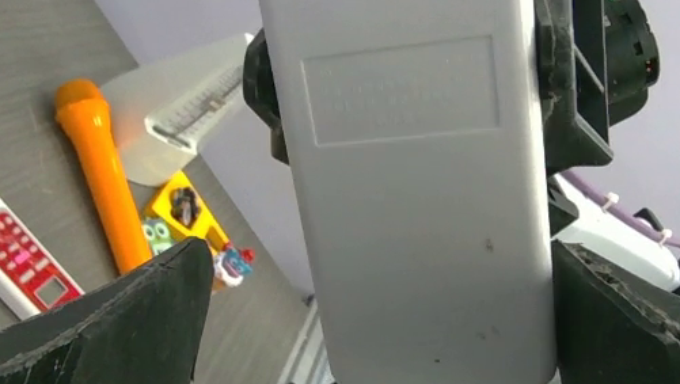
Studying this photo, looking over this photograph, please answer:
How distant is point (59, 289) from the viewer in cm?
49.8

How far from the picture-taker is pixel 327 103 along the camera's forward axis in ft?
0.377

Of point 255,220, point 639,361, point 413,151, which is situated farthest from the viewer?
point 255,220

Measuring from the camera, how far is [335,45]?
111 millimetres

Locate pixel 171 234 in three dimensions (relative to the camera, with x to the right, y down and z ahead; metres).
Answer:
(-0.185, 0.046, 0.675)

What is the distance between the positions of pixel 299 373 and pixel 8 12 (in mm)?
529

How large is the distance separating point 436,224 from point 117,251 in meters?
0.521

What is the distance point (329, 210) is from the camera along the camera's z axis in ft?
0.399

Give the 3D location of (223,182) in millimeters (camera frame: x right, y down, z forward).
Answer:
(-165, -14, 860)

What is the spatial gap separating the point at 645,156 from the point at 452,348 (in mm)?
758

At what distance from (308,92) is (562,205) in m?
0.255

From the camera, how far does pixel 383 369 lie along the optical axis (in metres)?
0.131

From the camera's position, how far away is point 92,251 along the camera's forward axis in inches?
22.55

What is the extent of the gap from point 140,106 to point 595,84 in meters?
0.544

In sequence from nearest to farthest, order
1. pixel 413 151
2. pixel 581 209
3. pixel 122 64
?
1. pixel 413 151
2. pixel 581 209
3. pixel 122 64

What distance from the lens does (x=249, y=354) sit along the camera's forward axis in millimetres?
704

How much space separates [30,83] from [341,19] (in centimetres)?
59.4

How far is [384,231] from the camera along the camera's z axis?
0.121 m

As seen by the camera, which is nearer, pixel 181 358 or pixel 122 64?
pixel 181 358

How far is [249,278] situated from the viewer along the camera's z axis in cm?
78.2

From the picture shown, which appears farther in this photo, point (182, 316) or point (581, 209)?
point (581, 209)

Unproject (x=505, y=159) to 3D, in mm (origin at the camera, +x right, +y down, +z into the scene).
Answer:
(32, -6, 111)

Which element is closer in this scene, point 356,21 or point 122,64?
point 356,21
